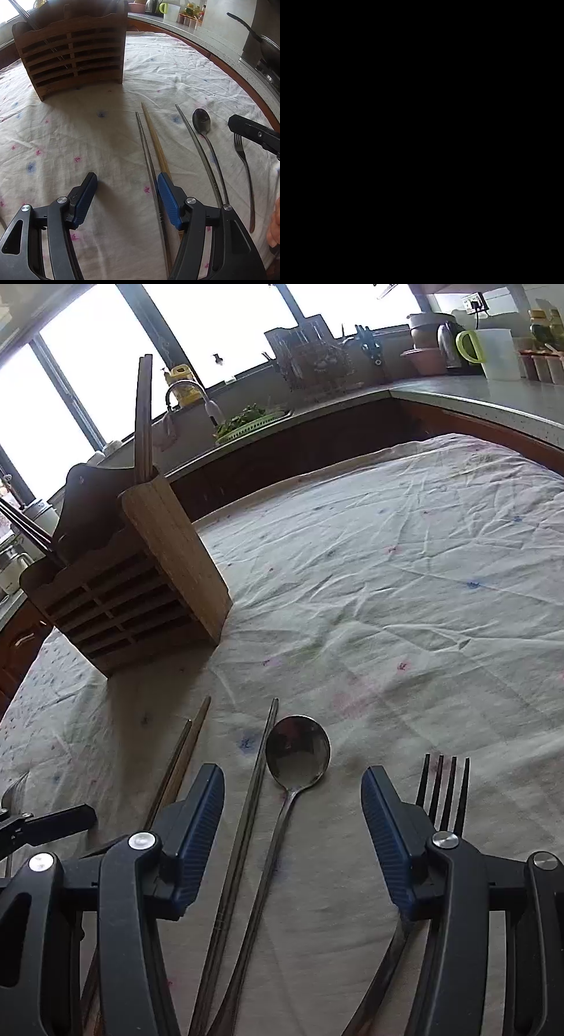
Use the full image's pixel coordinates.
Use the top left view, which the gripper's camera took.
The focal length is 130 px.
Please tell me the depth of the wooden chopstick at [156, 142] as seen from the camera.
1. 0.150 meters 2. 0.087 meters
1. 0.150 meters
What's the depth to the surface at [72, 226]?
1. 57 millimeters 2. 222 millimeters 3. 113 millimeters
1. 57 millimeters
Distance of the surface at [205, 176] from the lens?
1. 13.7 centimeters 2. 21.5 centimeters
1. 13.7 centimeters
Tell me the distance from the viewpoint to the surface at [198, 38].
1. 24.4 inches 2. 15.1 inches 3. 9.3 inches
2. 15.1 inches
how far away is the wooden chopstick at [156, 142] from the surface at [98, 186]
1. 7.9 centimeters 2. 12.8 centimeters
1. 7.9 centimeters
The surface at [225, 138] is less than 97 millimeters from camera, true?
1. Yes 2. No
2. No
